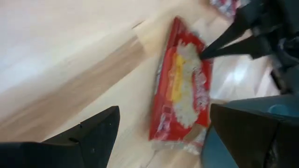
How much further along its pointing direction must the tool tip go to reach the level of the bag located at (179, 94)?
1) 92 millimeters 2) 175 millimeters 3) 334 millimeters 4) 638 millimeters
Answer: 1)
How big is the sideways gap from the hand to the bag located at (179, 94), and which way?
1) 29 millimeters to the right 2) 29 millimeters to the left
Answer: 1)
